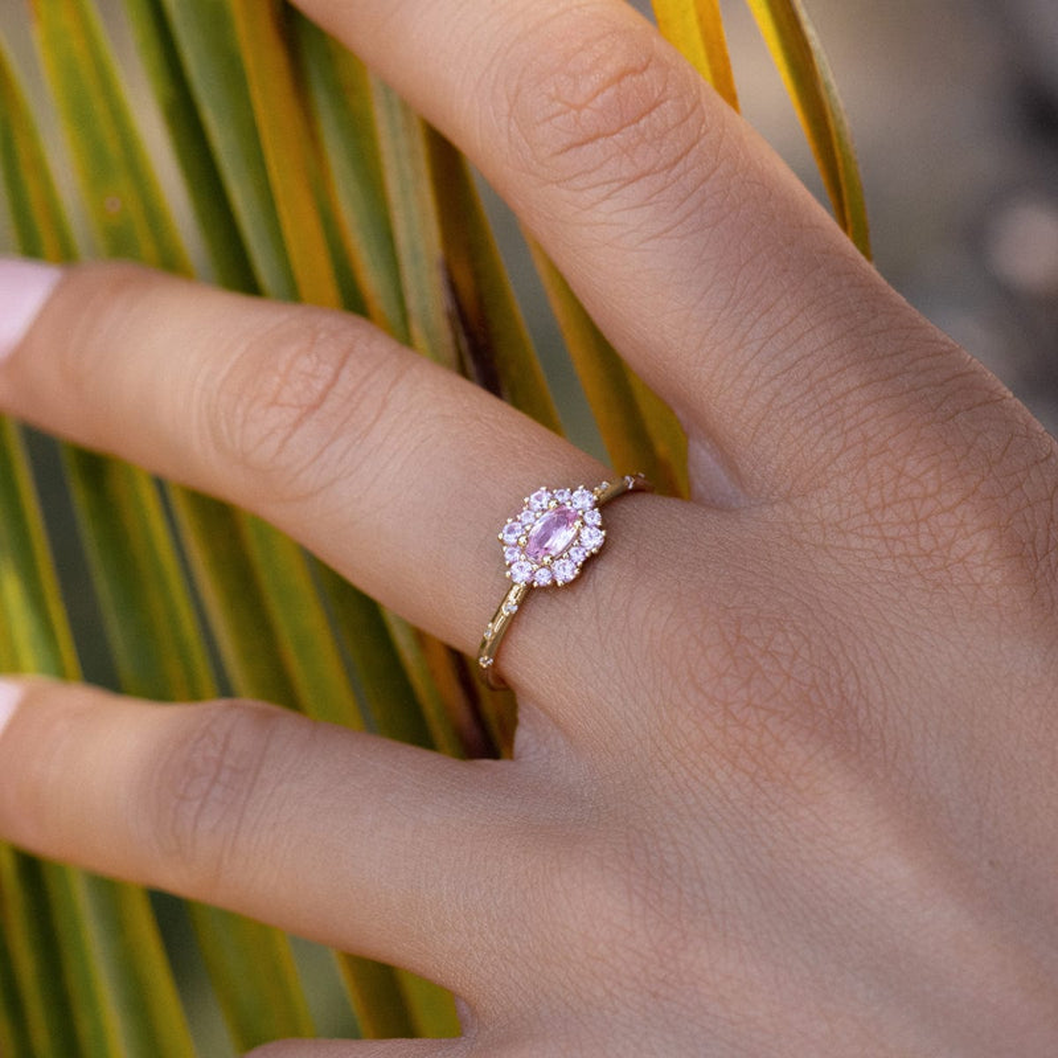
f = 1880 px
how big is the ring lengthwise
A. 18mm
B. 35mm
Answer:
A. 18mm
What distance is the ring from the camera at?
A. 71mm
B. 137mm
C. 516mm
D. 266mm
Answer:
B. 137mm
